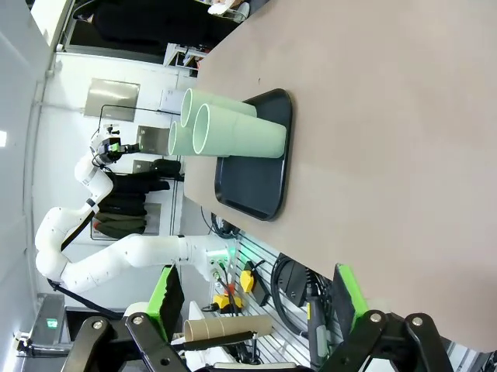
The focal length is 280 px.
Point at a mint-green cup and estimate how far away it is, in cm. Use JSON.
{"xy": [225, 132], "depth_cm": 44.3}
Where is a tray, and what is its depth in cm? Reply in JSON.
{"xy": [249, 184], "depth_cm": 63.6}
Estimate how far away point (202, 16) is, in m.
2.007
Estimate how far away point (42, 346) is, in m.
2.477
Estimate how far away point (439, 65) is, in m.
0.247
